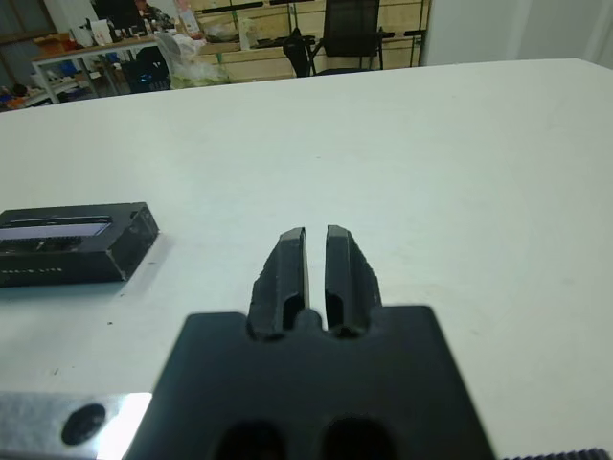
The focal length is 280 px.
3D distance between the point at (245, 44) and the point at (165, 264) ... 10.6 ft
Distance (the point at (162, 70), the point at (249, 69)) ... 5.6 ft
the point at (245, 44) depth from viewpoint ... 8.9 ft
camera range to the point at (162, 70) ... 11.7 ft
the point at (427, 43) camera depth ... 7.9 ft
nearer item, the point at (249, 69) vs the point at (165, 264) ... the point at (165, 264)
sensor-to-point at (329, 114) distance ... 1.3 ft
